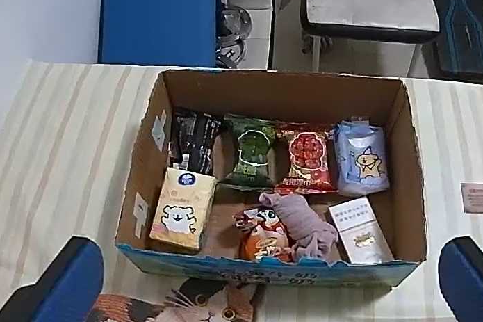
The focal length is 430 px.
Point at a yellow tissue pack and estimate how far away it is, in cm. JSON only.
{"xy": [183, 211], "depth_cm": 50.0}
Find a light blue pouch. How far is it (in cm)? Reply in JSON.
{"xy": [362, 157], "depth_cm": 57.1}
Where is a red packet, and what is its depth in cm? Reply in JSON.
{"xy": [306, 157], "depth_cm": 57.1}
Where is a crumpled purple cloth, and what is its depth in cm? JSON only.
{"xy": [306, 227], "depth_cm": 50.7}
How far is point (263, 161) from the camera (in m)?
0.554
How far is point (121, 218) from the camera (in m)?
0.443
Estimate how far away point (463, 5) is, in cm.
167.8
